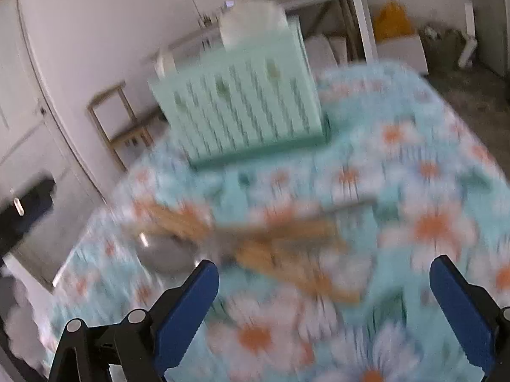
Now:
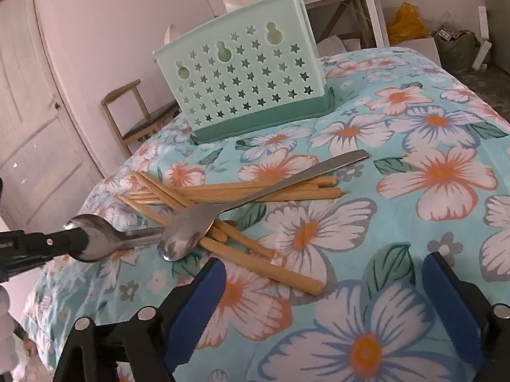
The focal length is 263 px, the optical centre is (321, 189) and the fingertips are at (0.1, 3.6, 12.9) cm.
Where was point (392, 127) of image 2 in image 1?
[389, 175]
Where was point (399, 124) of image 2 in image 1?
[395, 171]
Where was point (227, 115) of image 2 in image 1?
[226, 149]
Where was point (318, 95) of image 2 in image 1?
[316, 134]
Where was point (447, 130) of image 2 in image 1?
[438, 181]
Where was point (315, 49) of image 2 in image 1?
[313, 86]
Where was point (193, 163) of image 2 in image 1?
[199, 199]
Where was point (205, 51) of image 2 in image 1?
[204, 85]
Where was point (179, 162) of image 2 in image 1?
[184, 197]
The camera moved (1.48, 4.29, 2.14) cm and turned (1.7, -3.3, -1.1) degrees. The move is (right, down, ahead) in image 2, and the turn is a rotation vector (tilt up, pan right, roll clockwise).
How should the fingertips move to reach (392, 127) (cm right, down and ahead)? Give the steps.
Match in image 1: (389, 175)
Lens distortion: small
Without the rotation = (389, 175) rotated by (-1.7, 3.3, 1.1) degrees = (406, 184)
Shift in y = 184 − 127 = 57 px
Pixels from centre = 184 − 189 = -5 px
Depth = (focal length × move down − pixels from centre × move ahead) / shift = (263 × 4.29 − (-5) × 2.14) / 57 = (1128.27 − (-10.7)) / 57 = 1138.97 / 57 = 20.0 cm
Right of the camera ≈ 5.6 cm
Down from the camera ≈ -4.9 cm
Offset = (right, down, depth) − fingertips = (5.6, -4.9, 20.0) − (0.1, 3.6, 12.9) = (5.5, -8.5, 7.1) cm
Between the fingers? no
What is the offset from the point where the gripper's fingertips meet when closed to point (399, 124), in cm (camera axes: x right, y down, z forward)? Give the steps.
Match in image 1: (395, 171)
Lens distortion: small
Without the rotation = (395, 171) rotated by (-1.7, 3.3, 1.1) degrees = (412, 180)
Shift in y = 180 − 124 = 56 px
Pixels from centre = 180 − 189 = -9 px
Depth = (focal length × move down − pixels from centre × move ahead) / shift = (263 × 4.29 − (-9) × 2.14) / 56 = (1128.27 − (-19.26)) / 56 = 1147.53 / 56 = 20.5 cm
Right of the camera ≈ 6.4 cm
Down from the camera ≈ -5.3 cm
Offset = (right, down, depth) − fingertips = (6.4, -5.3, 20.5) − (0.1, 3.6, 12.9) = (6.3, -8.9, 7.6) cm
Between the fingers? no
